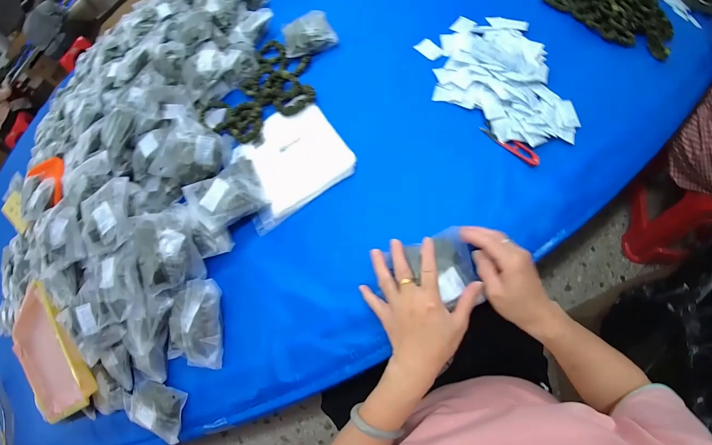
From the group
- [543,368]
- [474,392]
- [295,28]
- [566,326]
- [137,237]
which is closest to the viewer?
[566,326]

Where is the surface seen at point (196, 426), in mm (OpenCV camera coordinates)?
(-250, 331, 414)

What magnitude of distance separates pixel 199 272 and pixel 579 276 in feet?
3.908

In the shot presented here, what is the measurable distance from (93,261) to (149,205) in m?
0.142

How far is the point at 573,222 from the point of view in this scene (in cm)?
39.2

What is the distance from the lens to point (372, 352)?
15.80 inches

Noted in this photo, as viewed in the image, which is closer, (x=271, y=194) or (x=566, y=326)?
(x=566, y=326)

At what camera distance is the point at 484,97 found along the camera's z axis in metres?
0.461

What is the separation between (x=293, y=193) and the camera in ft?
1.614

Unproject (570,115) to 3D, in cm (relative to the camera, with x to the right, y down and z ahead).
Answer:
(34.2, -16.5, 42.8)

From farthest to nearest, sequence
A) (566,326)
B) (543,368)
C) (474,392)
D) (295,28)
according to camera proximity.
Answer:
(295,28) → (543,368) → (474,392) → (566,326)

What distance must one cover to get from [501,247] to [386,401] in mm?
214

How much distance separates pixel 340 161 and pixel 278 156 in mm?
111

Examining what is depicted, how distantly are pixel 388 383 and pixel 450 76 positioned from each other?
457mm

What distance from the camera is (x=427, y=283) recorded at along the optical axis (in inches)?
14.53

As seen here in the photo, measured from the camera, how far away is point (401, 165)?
46.9 cm

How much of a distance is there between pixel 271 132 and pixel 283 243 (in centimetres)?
20.5

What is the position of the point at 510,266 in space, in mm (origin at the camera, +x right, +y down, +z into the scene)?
(169, 49, 335)

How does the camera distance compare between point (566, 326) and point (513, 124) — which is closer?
point (566, 326)

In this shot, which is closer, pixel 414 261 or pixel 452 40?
pixel 414 261

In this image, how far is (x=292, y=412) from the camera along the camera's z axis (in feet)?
3.670

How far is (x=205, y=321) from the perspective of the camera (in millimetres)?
419

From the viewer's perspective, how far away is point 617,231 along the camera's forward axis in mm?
995
